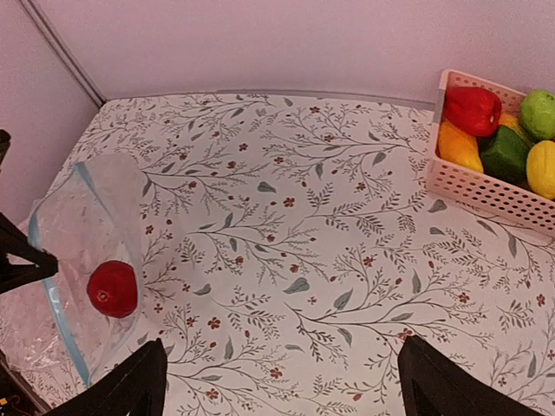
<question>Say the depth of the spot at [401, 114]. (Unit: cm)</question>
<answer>about 47.1cm</answer>
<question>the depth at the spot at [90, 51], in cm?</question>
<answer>about 57.1cm</answer>
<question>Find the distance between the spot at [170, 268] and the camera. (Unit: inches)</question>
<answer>about 16.4in</answer>
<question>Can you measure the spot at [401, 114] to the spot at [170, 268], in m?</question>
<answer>about 0.458m</answer>
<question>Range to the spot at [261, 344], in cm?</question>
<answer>about 34.0cm</answer>
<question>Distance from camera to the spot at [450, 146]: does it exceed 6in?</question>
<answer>yes</answer>
